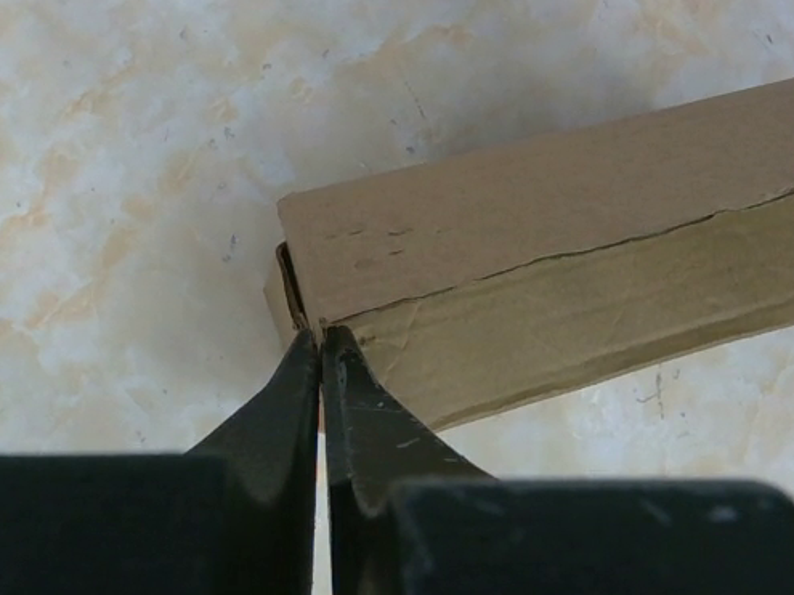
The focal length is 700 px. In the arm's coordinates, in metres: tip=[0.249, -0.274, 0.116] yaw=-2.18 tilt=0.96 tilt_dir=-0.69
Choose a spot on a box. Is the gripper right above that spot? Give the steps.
Box: at (708, 209)
Spot straight below the gripper: (292, 331)
Gap right in the picture: about 0.077 m
Gap up in the picture: about 0.028 m
Picture right, in the arm's axes = (cos(yaw), sin(yaw)) = (cos(-2.18), sin(-2.18)) = (-0.572, -0.820)
Picture up, in the arm's axes = (-sin(yaw), cos(yaw)) = (0.820, -0.572)
Move = gap right * picture right + gap up * picture up = 0.077 * (-0.572, -0.820) + 0.028 * (0.820, -0.572) = (-0.021, -0.079) m
Target = tip + move = (0.249, -0.274) + (-0.021, -0.079) = (0.228, -0.353) m
Length of the move = sqrt((-0.021)^2 + (-0.079)^2) = 0.082 m
Lined up (within 0.02 m)? 0.082 >= 0.02, so no
